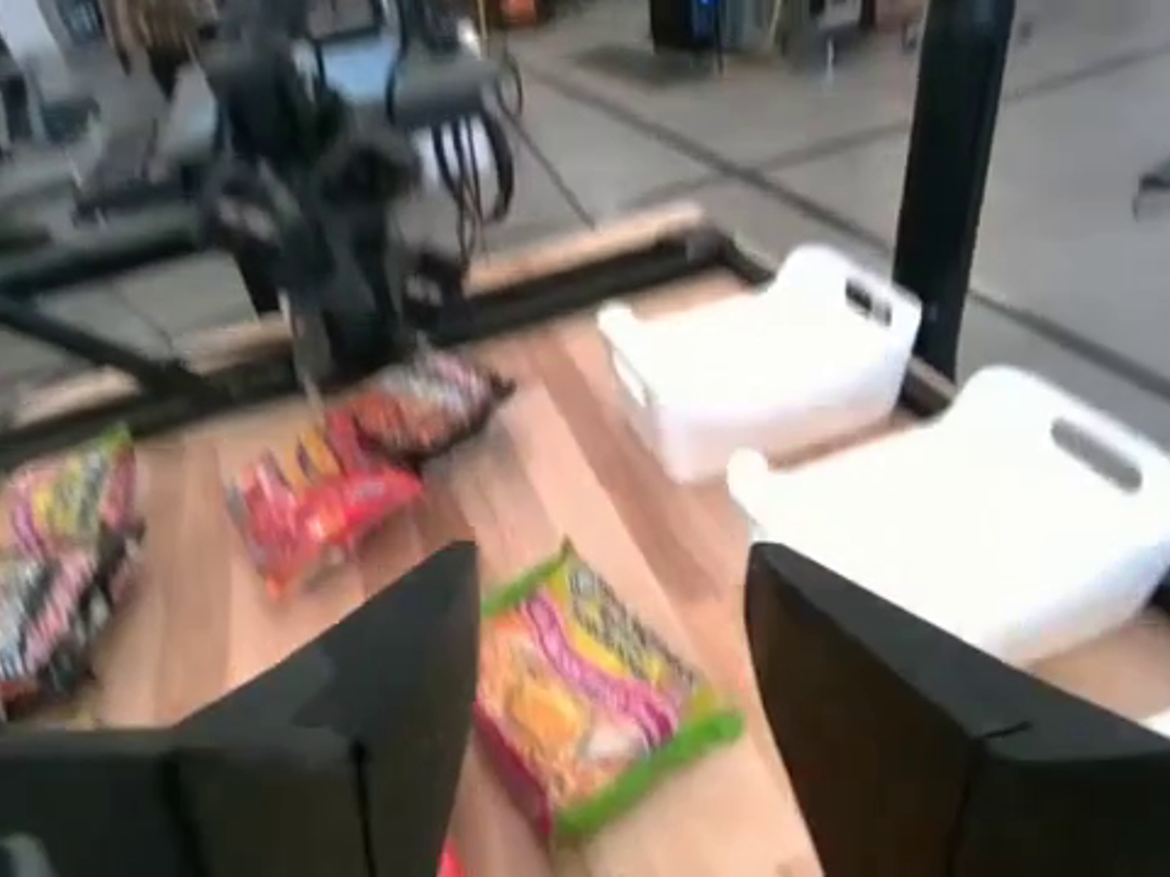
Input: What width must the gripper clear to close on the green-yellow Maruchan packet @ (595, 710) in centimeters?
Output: ~10.2 centimeters.
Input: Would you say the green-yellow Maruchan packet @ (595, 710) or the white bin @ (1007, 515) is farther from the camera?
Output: The white bin.
